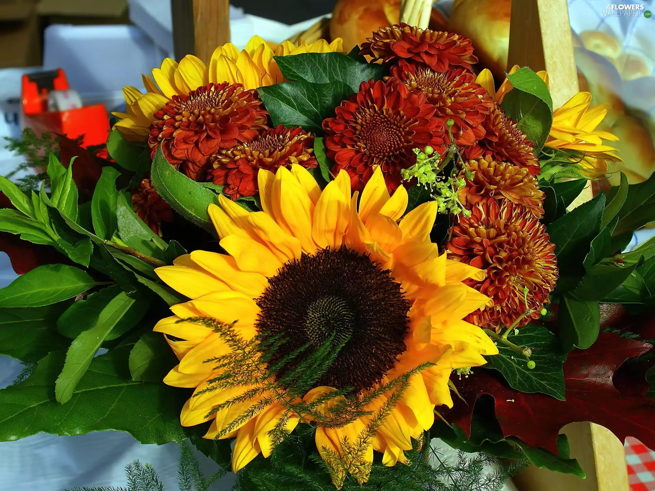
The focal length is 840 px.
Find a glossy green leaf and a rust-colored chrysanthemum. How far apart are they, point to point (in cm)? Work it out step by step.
Glossy green leaf: at (90, 345), depth ≈ 40.3 cm
Rust-colored chrysanthemum: at (506, 261), depth ≈ 38.5 cm
Difference in the image plane ≈ 20.0 cm
Depth difference = 40.3 − 38.5 = 1.8 cm
Straight-line distance = √(difference in the image plane² + depth difference²) = √(20.0² + 1.8²) = 20.1 cm
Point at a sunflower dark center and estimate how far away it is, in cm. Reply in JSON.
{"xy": [337, 315], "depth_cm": 40.8}
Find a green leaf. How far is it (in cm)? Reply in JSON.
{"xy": [329, 69], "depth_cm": 44.6}
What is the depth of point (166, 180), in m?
0.391
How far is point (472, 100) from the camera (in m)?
0.409
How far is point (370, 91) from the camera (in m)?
0.411
